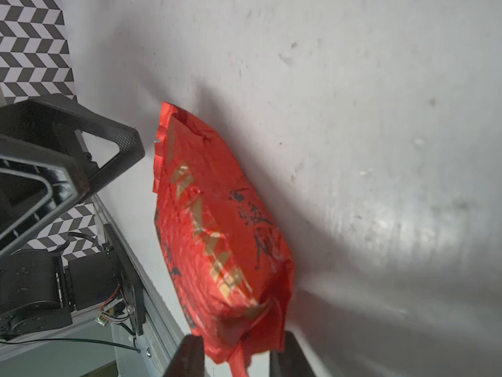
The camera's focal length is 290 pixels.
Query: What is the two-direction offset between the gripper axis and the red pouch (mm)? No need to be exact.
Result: Right: 2 millimeters, then up: 33 millimeters.
